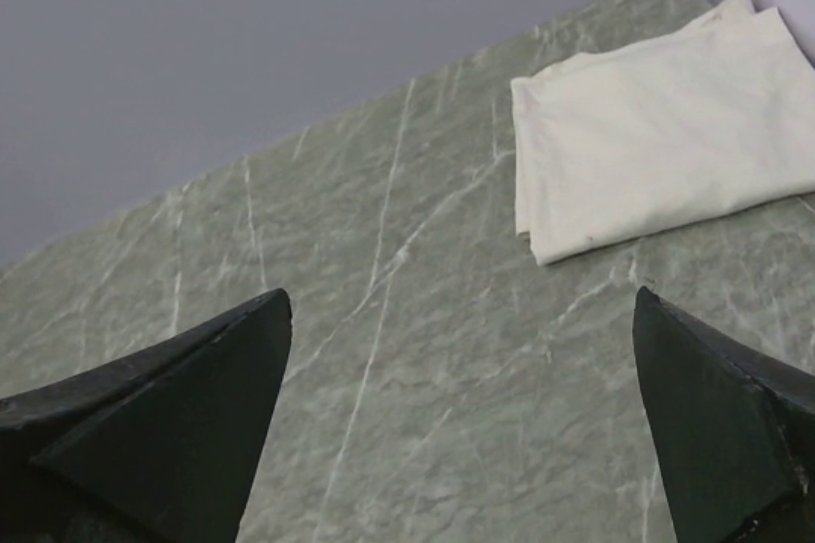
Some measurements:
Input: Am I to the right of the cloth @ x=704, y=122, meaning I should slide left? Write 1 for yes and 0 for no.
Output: 0
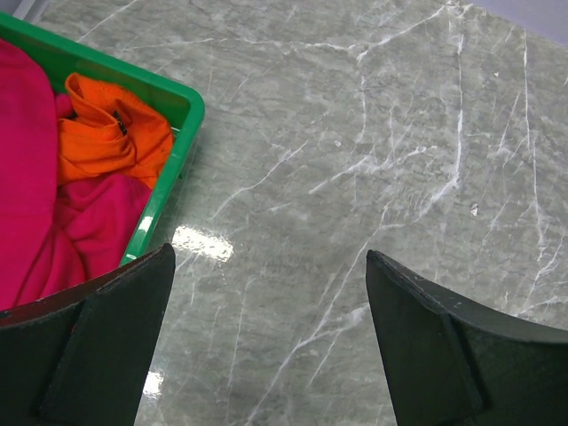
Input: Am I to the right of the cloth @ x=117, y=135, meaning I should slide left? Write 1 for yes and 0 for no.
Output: 1
